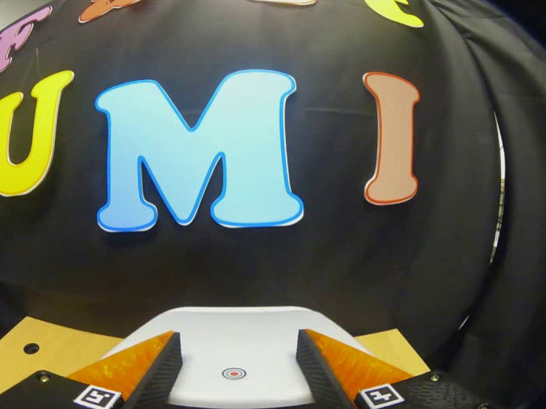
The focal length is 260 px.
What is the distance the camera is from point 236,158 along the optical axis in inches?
15.02

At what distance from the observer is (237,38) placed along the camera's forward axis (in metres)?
0.37

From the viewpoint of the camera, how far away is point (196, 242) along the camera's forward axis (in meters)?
0.40

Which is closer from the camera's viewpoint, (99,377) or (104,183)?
(99,377)

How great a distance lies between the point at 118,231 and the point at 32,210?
0.24m

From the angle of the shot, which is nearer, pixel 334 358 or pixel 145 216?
pixel 334 358

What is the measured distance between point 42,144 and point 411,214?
76.4cm

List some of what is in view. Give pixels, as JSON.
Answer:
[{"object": "small red ring", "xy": [232, 373]}]

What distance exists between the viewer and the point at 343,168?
43.0cm

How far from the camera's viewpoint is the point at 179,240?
39.6 centimetres

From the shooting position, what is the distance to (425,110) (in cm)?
44.5

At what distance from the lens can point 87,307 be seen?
0.41 metres

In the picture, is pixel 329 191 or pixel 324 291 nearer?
pixel 329 191

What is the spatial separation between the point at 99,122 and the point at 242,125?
0.26 meters

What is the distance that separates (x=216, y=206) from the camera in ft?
1.25

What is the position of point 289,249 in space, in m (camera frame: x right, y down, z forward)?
(0.030, 0.089, 0.437)

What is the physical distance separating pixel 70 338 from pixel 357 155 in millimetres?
821

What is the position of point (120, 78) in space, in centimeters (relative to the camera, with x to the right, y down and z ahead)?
(-26.2, -27.3, 34.3)
